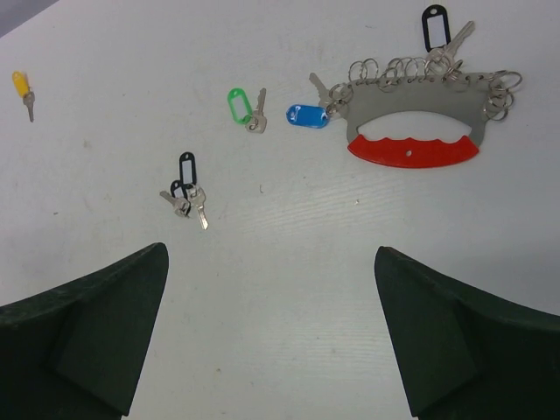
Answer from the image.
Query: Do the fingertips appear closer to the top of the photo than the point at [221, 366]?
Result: Yes.
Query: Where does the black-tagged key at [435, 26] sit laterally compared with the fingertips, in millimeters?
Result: 153 mm right.
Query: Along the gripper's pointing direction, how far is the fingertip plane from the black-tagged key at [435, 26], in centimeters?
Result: 26.1 cm.
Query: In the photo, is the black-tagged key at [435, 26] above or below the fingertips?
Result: Above.
